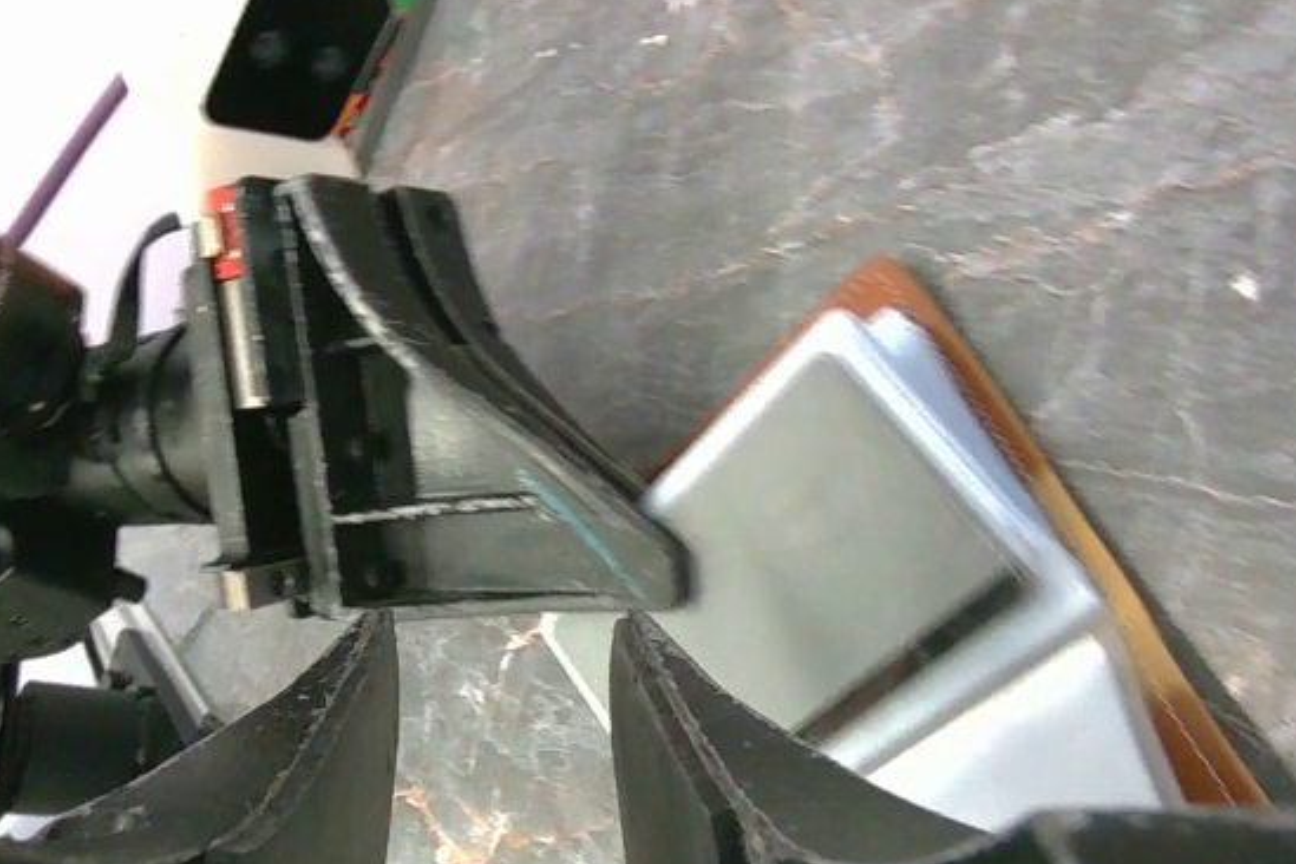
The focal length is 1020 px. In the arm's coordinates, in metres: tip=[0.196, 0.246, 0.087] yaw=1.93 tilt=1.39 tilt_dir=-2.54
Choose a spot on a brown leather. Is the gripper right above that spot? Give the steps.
Brown leather: pixel (1216, 782)
Spot straight below the gripper: (806, 690)
Error right in the picture ≈ 0.059 m
Error up in the picture ≈ -0.022 m
Picture right, in the arm's axes = (cos(yaw), sin(yaw)) = (cos(1.93), sin(1.93)) = (-0.352, 0.936)
Picture up, in the arm's axes = (-sin(yaw), cos(yaw)) = (-0.936, -0.352)
Move = error right × picture right + error up × picture up = 0.059 × (-0.352, 0.936) + (-0.022) × (-0.936, -0.352) = (0.000, 0.063) m
New position = tip + move = (0.196, 0.246) + (0.000, 0.063) = (0.196, 0.309) m
Distance to move = √(0.000² + 0.063²) = 0.063 m
Lined up (within 0.02 m)? 0.063 ≥ 0.02, so no
